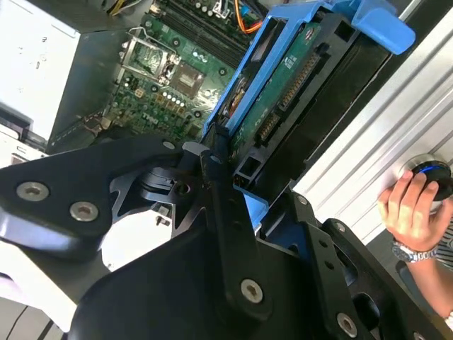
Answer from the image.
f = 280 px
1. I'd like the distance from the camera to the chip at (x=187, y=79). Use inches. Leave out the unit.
16.2
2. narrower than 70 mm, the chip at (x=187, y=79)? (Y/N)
Y
